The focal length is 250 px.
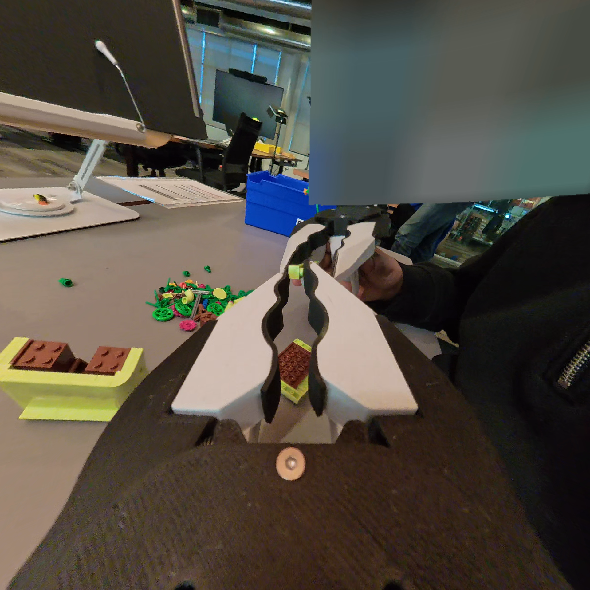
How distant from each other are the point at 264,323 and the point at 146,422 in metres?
0.046

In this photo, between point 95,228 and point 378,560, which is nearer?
point 378,560

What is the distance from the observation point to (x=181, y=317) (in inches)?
9.92

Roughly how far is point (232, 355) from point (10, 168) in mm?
3783

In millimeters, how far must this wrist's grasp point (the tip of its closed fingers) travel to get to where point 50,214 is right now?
401

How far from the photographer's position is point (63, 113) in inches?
10.48

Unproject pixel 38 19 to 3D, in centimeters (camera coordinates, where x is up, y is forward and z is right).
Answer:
(28.7, 25.8, -26.7)

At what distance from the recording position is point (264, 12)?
162.51 inches

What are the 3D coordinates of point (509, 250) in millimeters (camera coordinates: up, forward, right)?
(48, 266, 231)

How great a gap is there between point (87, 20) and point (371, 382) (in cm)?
49.2

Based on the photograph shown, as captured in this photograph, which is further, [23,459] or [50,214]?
[50,214]

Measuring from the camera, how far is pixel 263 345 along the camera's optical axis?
3.26 inches

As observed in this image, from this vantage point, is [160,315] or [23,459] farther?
[160,315]

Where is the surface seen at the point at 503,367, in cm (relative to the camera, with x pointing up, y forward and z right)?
(-5.8, 20.0, 16.9)

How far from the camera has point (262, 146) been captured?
398.1 cm

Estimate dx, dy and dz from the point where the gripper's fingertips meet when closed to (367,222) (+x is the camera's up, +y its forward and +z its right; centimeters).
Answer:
(5.6, 8.9, 7.1)

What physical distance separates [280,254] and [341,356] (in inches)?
15.87

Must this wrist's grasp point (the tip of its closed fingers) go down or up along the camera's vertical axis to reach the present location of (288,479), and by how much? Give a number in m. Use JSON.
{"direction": "down", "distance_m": 0.051}

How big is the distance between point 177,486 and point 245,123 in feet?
7.972

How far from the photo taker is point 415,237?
1.816 meters

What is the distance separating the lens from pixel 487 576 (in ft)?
0.123

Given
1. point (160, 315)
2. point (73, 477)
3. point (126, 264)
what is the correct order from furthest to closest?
point (126, 264)
point (160, 315)
point (73, 477)

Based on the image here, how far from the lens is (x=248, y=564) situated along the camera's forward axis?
38 mm

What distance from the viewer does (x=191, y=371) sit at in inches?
2.91

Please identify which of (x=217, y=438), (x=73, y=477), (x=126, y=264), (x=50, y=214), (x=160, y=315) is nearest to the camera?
(x=217, y=438)

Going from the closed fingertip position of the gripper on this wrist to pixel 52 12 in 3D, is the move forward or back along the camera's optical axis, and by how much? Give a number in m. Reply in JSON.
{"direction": "forward", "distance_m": 0.114}

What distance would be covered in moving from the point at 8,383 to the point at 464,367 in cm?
32.9
